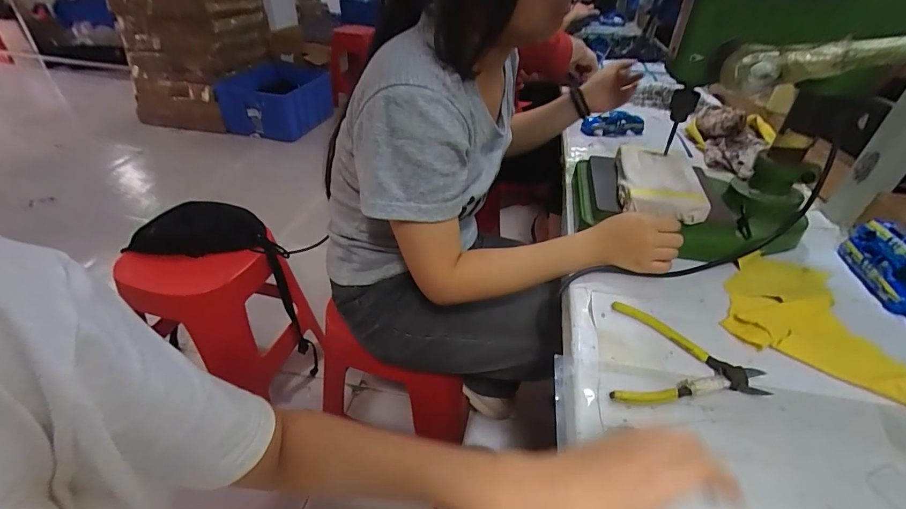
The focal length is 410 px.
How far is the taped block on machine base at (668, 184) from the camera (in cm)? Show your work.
Opposite edges: (617, 184), (710, 203)
Physical size across the line of sight ≈ 13.4 cm
Size in the image = sqrt((710 - 617)^2 + (203 - 184)^2) = 95 px
Distance from the camera = focal length * physical size / size in the image = 410 * 13.4 / 95 = 57.8 cm
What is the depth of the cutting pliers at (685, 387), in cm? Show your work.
Opposite edges: (613, 390), (772, 394)
Physical size across the line of sight ≈ 15.5 cm
Size in the image = sqrt((772 - 613)^2 + (394 - 390)^2) = 159 px
Distance from the camera = focal length * physical size / size in the image = 410 * 15.5 / 159 = 40.0 cm
